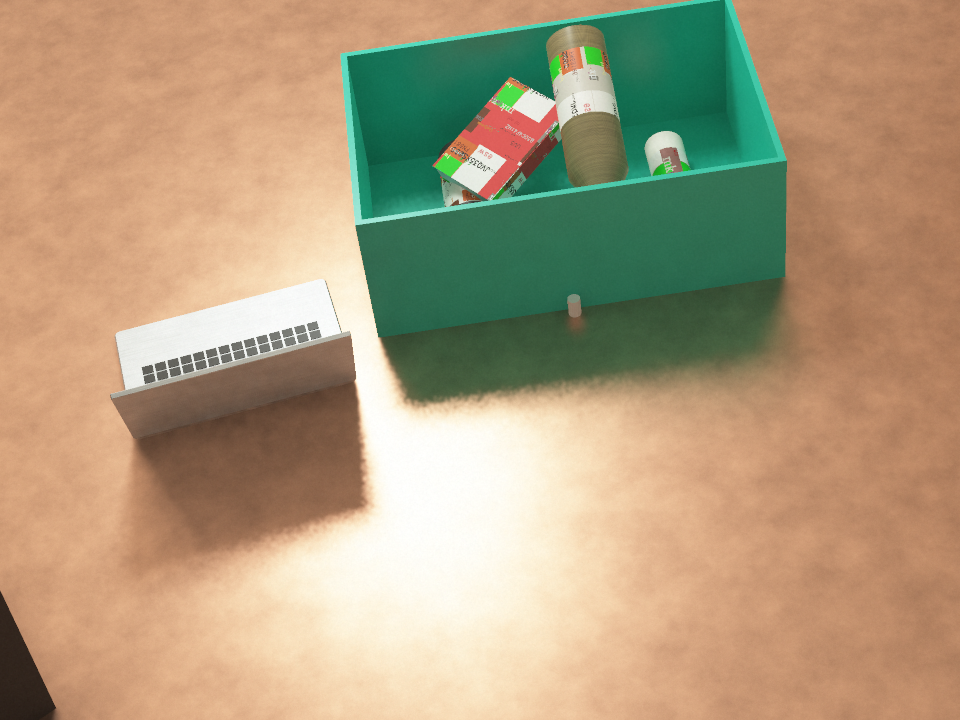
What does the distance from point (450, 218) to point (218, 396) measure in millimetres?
401

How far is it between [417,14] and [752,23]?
58.3cm

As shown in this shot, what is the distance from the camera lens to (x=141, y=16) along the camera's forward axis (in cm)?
338.3

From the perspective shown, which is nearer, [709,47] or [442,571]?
[442,571]

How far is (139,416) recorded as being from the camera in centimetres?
255.8

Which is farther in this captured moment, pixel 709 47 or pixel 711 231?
pixel 709 47

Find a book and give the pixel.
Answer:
(502, 143)

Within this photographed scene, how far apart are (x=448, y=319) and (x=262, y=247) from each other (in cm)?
35.9

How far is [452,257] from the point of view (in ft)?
8.691

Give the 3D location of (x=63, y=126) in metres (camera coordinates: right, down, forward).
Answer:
(-0.704, -0.394, 3.181)

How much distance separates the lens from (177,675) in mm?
2363

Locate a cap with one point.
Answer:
[574,305]

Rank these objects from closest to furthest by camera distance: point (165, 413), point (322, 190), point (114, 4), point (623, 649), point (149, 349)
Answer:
point (623, 649) → point (165, 413) → point (149, 349) → point (322, 190) → point (114, 4)

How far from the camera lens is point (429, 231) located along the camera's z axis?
2610 mm

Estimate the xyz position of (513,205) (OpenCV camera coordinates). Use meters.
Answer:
(0.046, -0.213, 2.593)

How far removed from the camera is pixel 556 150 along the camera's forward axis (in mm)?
2993

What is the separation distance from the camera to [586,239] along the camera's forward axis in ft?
8.698

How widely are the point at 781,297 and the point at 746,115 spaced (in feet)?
0.973

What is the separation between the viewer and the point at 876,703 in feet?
7.304
